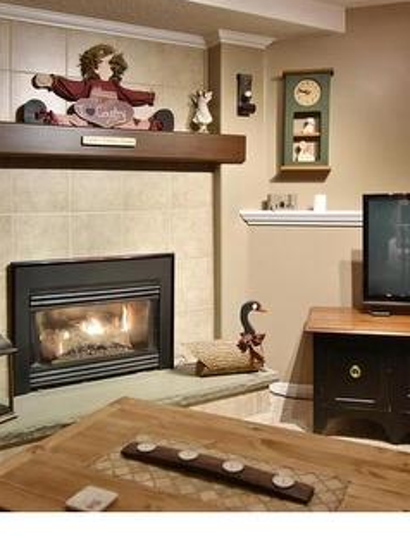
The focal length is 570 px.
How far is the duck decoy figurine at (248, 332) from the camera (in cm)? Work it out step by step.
Edge pixels: (255, 300), (254, 362)
True span ≈ 33.6 cm
Span in pixels = √((255 - 254)² + (362 - 300)²) = 62 px
Depth = focal length · true span / span in pixels = 570 · 33.6 / 62 = 308.9 cm
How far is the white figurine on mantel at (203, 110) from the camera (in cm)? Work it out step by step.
Edge pixels: (202, 89), (202, 132)
True span ≈ 25.6 cm
Span in pixels = 132 - 89 = 43 px
Depth = focal length · true span / span in pixels = 570 · 25.6 / 43 = 339.3 cm
